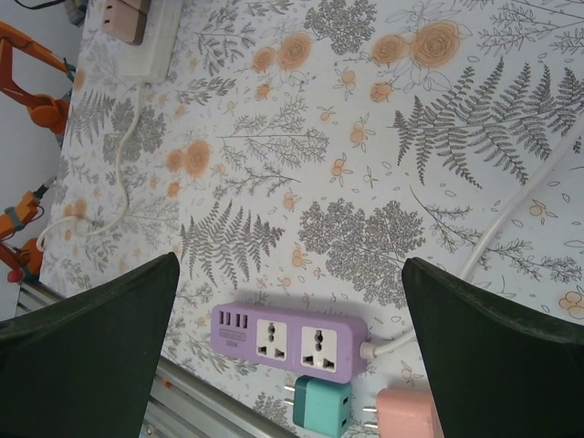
Prompt: If a divider is placed between the purple power strip and the pink plug at column 406, row 412, on which side of it in the image does the pink plug at column 406, row 412 end up, right or left?
a: left b: right
Response: b

Prompt: A person stands across from the camera looking straight at it. To that person, is the pink plug at column 406, row 412 on the right or left side of the purple power strip?
a: left b: right
Response: a

Prompt: For a loop over y counting down from height-1 in top-left-origin pixel coordinates, which is reached first, the pink plug at column 406, row 412 or the purple power strip?
a: the pink plug b: the purple power strip
Response: a

